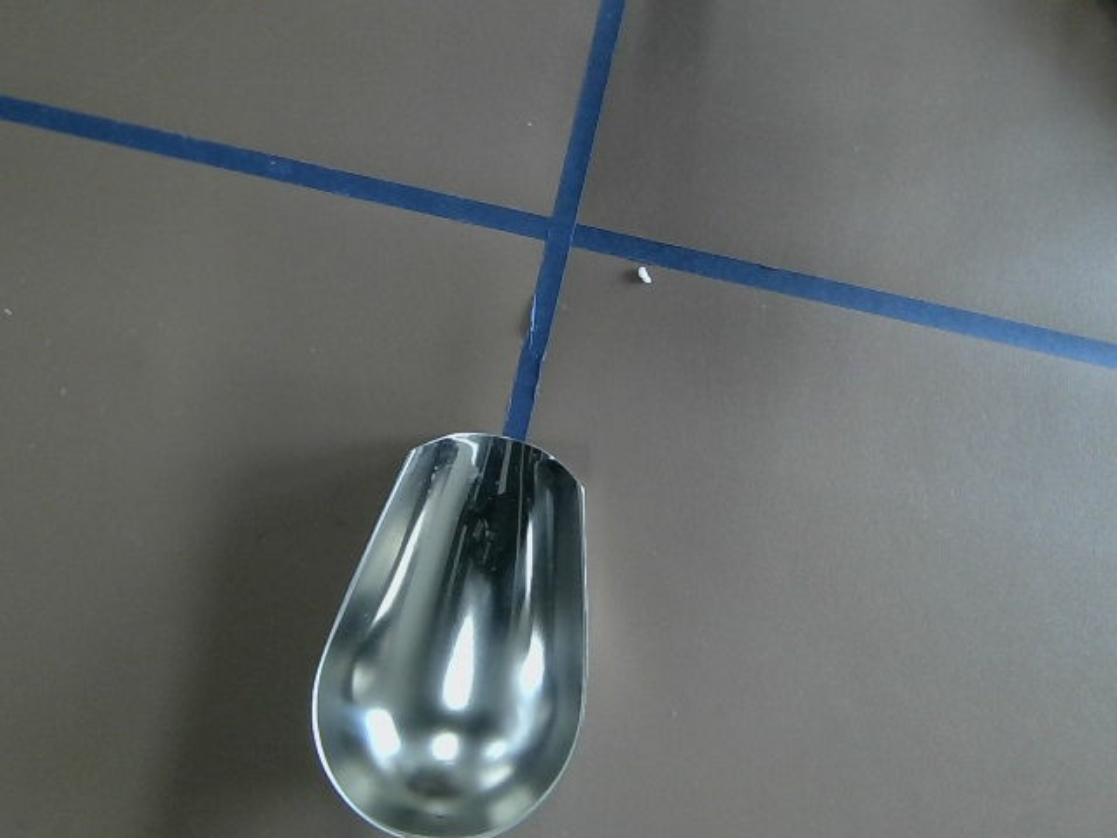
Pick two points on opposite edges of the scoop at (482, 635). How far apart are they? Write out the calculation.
Real size ≈ 9.6 cm
Edges: (330, 635), (585, 635)
Size in the image = 585 - 330 = 255 px
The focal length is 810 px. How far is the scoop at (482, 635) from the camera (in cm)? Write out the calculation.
Depth = focal length * real size / size in the image = 810 * 9.6 / 255 = 30.5 cm
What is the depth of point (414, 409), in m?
0.333
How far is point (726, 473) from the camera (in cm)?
33.4
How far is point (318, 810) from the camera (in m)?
0.325
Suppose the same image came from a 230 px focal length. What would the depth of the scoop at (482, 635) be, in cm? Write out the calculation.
Depth = focal length * real size / size in the image = 230 * 9.6 / 255 = 8.7 cm
